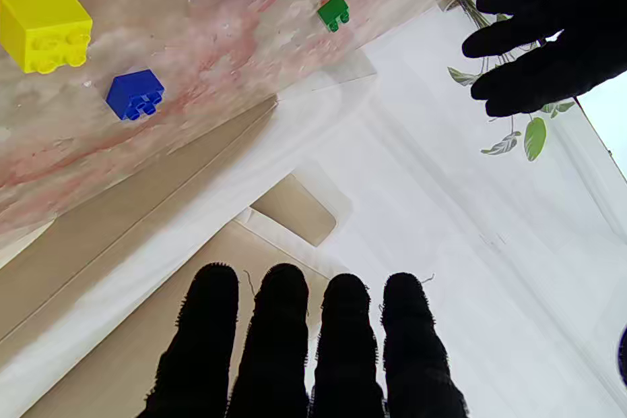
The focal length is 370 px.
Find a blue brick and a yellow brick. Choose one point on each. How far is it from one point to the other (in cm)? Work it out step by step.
Blue brick: at (134, 94), depth: about 28.8 cm
Yellow brick: at (45, 31), depth: about 17.1 cm
Gap in the image plane: about 2.9 cm
Depth gap = 28.8 - 17.1 = 11.7 cm
Distance = sqrt(gap in the image plane^2 + depth gap^2) = sqrt(2.9^2 + 11.7^2) = 12.1 cm
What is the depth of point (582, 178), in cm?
103.4
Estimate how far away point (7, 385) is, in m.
0.393
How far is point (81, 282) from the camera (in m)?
0.442
